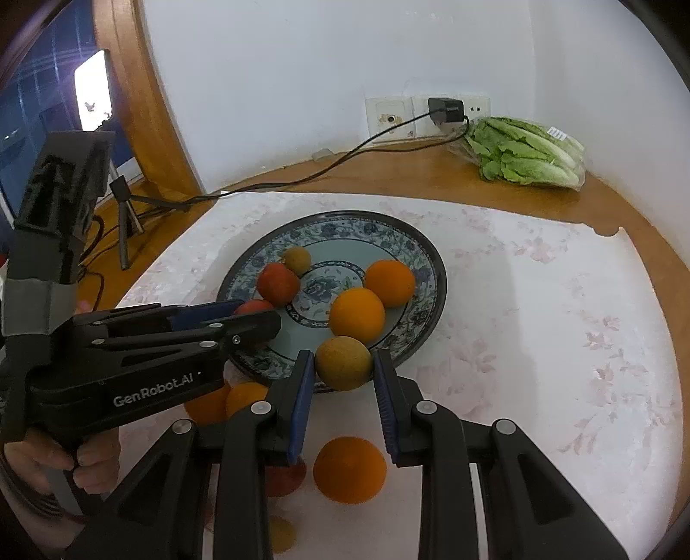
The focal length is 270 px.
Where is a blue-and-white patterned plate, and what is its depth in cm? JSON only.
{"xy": [343, 241], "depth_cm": 23.8}
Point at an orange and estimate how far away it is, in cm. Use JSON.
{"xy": [350, 469], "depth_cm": 9.6}
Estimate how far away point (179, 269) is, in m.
0.269
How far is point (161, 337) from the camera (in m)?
0.092
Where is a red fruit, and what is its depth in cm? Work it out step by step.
Position in the image: (276, 282)
Opposite edges: (261, 271), (293, 298)
Size in pixels = √((293 − 261)² + (298 − 271)²) = 42 px
Actual size ≈ 3.1 cm
Distance from the camera = focal length × actual size ÷ size in pixels = 270 × 3.1 ÷ 42 = 19.9 cm
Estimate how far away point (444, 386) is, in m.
0.143
